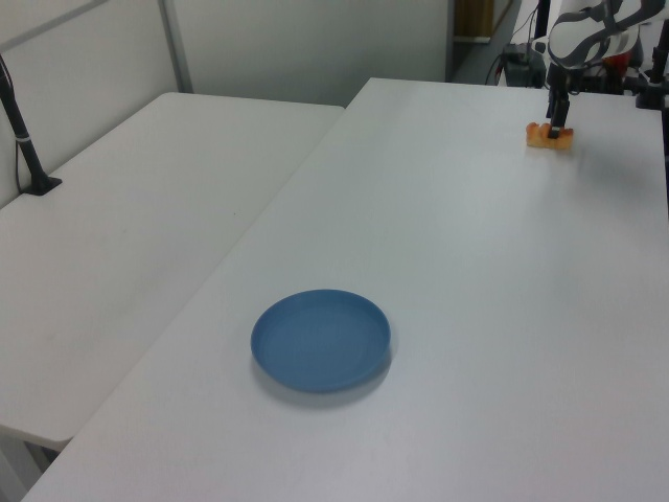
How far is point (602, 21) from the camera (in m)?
1.155
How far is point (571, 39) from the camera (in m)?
1.217
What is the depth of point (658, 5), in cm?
107.0
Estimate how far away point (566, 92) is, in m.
1.423
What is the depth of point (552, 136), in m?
1.480
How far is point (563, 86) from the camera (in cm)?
141.4
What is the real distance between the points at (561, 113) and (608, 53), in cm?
18.5
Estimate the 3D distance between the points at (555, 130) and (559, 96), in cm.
7.8
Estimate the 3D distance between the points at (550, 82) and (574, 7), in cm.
17.6
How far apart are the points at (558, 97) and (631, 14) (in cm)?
33.5
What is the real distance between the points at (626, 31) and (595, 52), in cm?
7.6
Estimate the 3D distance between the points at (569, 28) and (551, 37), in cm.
4.5
